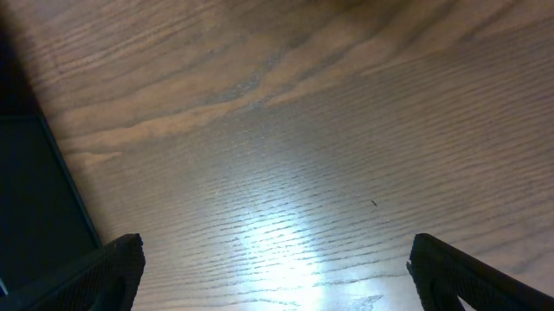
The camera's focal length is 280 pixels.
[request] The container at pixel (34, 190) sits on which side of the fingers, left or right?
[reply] left
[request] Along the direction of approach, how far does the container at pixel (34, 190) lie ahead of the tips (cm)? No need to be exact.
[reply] 12
